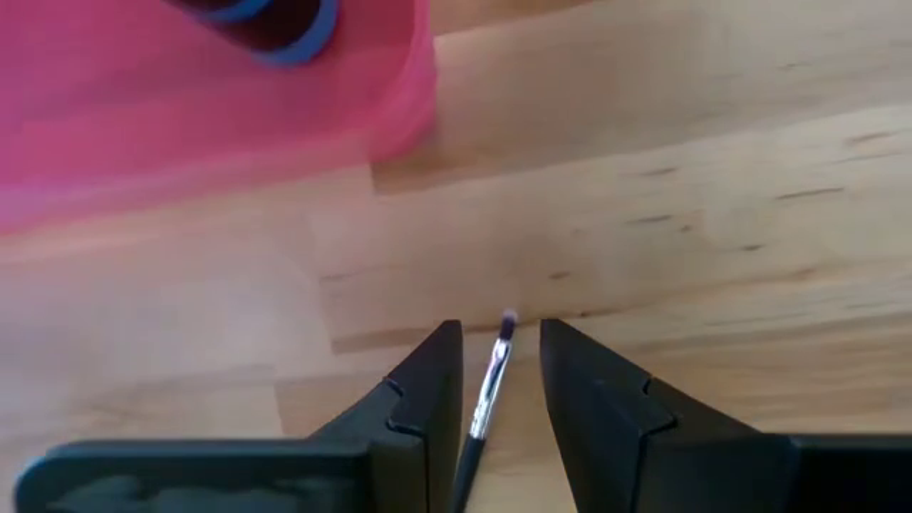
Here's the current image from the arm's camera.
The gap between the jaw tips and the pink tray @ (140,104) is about 0.139 m.
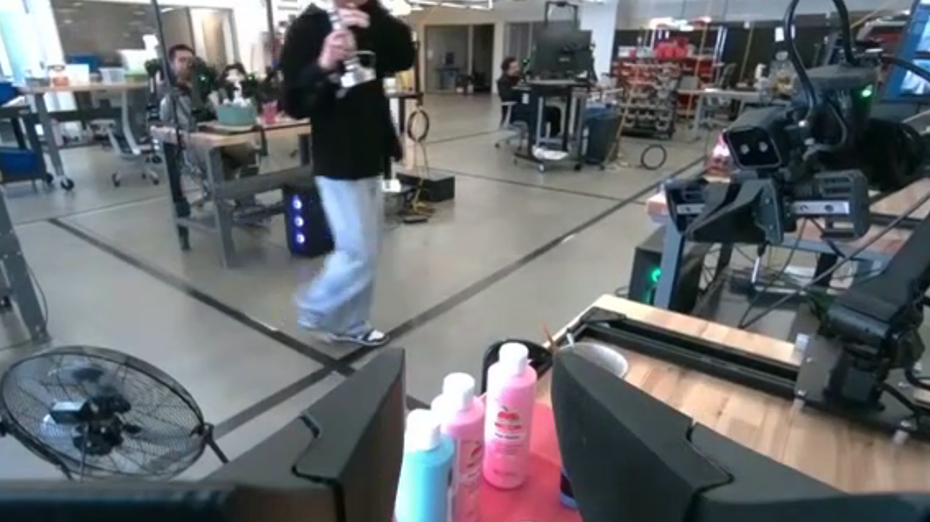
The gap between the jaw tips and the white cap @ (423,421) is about 0.330 m.
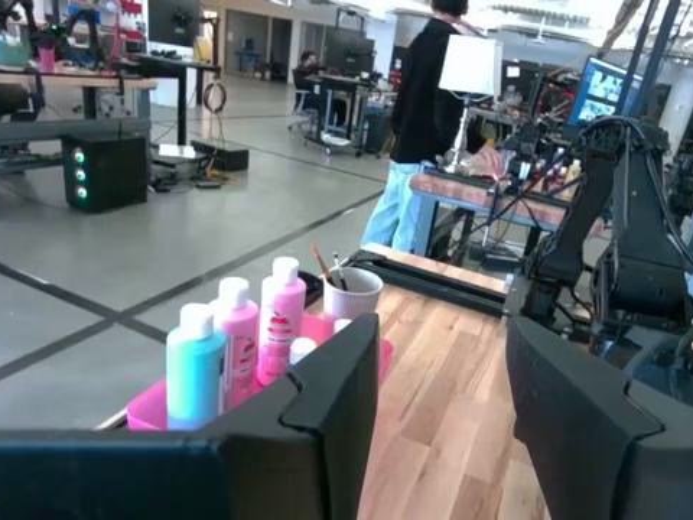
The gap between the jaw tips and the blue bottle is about 0.355 m.
